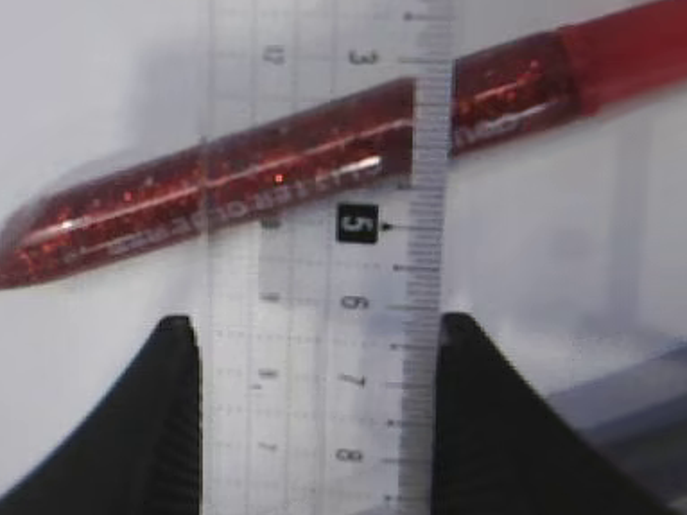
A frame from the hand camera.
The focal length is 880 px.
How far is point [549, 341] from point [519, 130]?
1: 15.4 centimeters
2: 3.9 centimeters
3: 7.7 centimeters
2: 3.9 centimeters
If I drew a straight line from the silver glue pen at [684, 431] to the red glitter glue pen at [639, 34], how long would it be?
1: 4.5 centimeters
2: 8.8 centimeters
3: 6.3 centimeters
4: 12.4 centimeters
3: 6.3 centimeters
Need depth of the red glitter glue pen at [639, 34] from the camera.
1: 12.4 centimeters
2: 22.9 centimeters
1: 12.4 centimeters
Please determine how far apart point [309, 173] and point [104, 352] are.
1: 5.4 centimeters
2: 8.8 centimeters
1: 5.4 centimeters
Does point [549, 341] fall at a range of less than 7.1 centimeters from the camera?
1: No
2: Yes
1: No
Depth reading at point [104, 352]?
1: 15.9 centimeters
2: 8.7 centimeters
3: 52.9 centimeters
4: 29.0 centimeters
1: 15.9 centimeters
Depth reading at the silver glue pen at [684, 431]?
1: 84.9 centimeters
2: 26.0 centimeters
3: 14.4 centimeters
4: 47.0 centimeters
3: 14.4 centimeters
